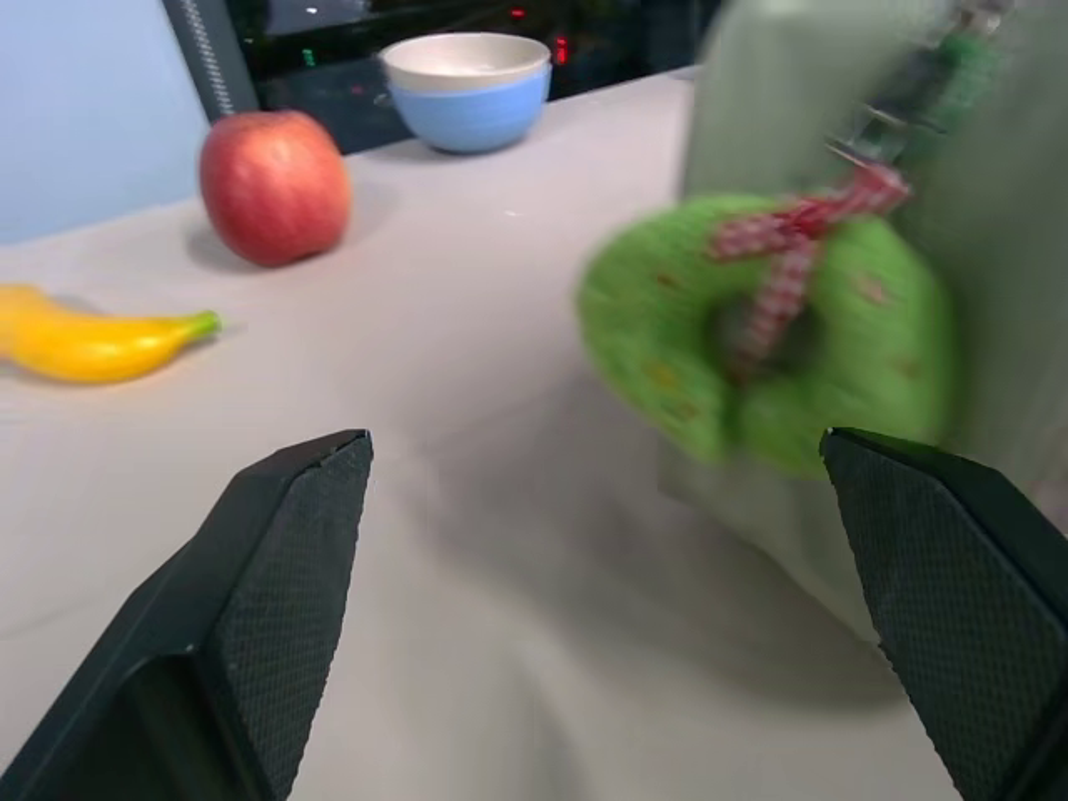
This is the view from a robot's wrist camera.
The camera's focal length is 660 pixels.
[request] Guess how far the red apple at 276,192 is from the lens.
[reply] about 15.0 in
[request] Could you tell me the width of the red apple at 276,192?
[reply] about 3.3 in
